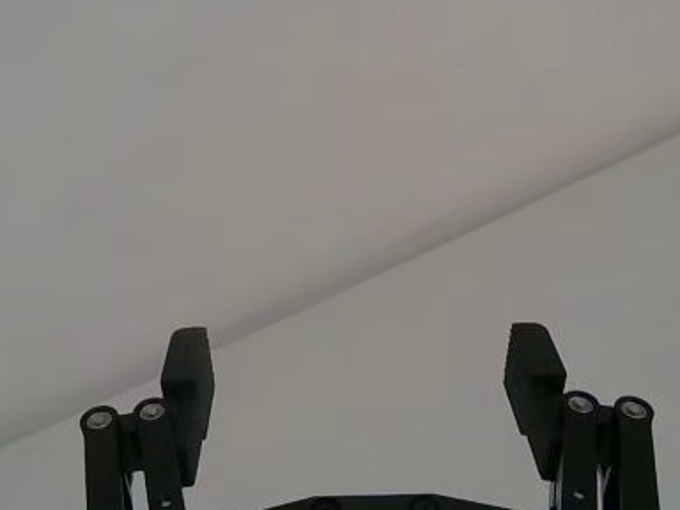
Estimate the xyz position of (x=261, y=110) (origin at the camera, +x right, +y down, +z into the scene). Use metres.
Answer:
(-0.045, -0.083, 0.404)

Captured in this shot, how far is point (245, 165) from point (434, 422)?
18.6 centimetres

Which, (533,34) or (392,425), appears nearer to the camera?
(392,425)

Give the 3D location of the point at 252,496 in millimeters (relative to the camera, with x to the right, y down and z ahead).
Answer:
(-40, 110, 314)

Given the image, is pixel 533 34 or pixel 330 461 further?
pixel 533 34

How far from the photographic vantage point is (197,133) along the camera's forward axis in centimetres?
39.3

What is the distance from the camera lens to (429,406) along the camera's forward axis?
1.125 feet

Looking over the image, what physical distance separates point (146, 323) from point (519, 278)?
0.227 meters

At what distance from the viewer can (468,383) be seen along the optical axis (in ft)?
1.156

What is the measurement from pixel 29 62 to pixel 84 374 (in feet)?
0.603

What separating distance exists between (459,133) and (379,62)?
0.079 meters

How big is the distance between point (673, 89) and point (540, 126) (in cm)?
14.4

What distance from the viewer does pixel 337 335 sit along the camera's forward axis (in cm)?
41.0

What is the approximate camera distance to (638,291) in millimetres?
380

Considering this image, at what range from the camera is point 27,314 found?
38.9cm

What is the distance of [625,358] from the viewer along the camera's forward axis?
1.109 ft

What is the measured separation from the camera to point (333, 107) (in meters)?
0.423

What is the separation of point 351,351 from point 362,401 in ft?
0.140

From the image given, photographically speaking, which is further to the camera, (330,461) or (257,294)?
(257,294)

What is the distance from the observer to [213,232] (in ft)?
1.384

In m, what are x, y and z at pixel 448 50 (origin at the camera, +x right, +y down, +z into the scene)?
(0.068, -0.128, 0.441)
